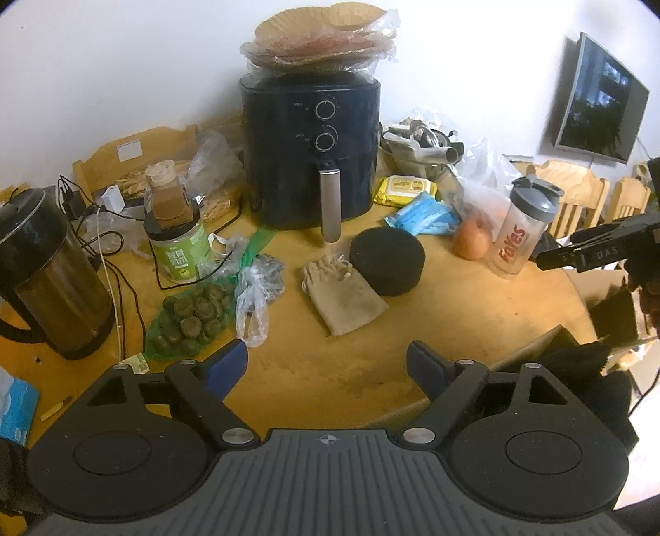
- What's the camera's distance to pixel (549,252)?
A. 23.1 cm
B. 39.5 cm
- A.
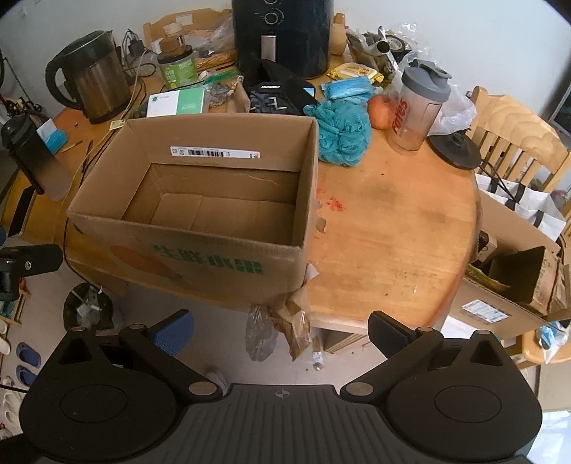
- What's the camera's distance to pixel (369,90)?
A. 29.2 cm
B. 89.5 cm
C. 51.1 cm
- C.
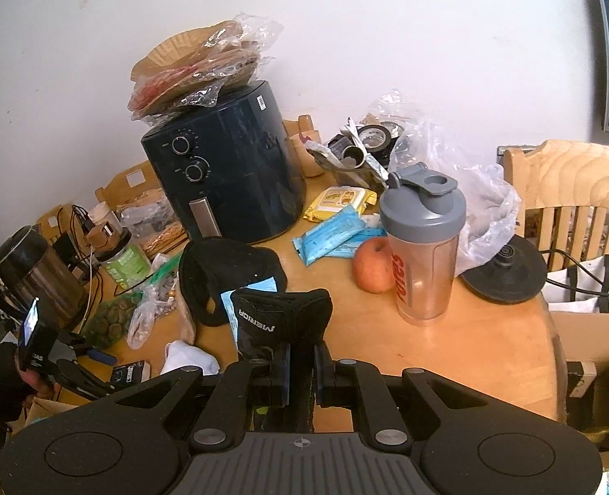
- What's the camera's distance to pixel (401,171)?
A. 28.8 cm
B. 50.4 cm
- A.
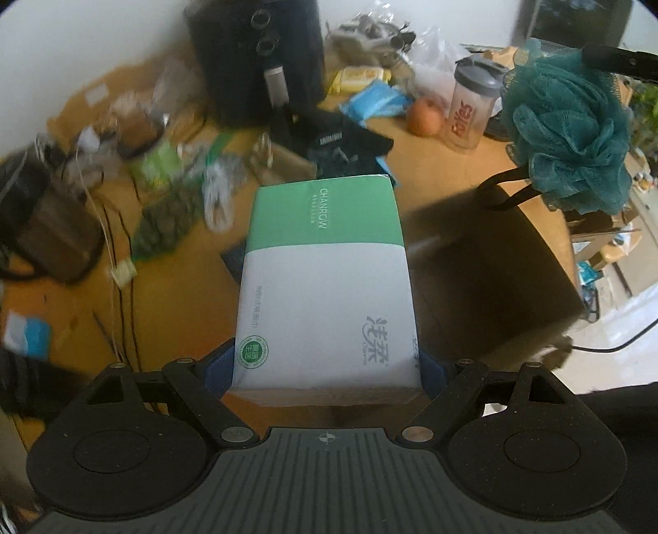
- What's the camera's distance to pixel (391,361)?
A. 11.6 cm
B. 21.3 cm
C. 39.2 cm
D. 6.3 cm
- A.
